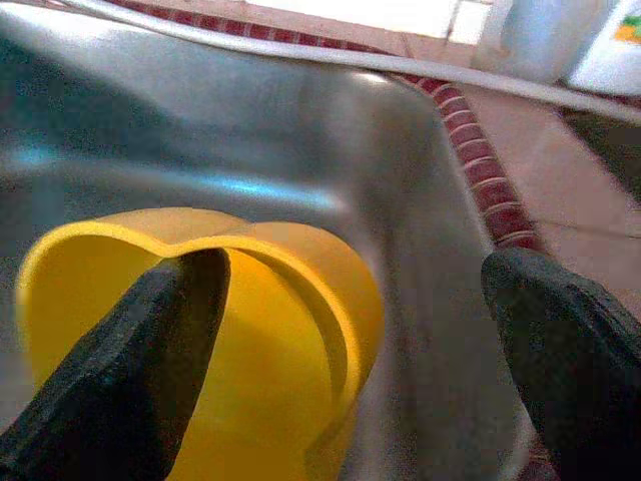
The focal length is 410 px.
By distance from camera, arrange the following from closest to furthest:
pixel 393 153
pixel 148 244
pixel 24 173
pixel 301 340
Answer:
pixel 148 244
pixel 301 340
pixel 393 153
pixel 24 173

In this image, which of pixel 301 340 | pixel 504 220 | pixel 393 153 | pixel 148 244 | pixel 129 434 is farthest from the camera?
pixel 393 153

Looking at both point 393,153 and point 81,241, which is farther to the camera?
point 393,153

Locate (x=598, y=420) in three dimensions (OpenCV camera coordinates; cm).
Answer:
(4.4, 2.9, 6.3)

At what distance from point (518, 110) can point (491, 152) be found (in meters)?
0.075

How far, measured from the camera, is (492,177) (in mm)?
205

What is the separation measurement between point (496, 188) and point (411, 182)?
0.310 ft

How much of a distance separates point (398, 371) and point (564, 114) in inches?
8.92

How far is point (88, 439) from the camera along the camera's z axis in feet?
0.178

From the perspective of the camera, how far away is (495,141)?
0.765 ft

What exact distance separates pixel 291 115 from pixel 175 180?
125 millimetres

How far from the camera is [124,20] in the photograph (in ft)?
0.960

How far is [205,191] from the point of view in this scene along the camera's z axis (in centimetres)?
37.1

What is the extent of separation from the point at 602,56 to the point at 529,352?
330 mm

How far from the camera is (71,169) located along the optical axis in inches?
14.14

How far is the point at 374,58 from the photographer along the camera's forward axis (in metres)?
0.294

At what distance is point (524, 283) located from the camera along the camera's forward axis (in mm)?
82

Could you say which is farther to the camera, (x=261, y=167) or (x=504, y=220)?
(x=261, y=167)

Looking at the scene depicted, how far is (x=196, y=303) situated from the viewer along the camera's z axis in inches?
3.18

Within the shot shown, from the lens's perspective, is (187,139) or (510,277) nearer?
(510,277)

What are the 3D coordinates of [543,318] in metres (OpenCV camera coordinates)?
(0.043, 0.016, 0.076)

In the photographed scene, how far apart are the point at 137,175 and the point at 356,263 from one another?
306 millimetres

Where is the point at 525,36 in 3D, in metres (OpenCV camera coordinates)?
(0.142, -0.137, 0.276)
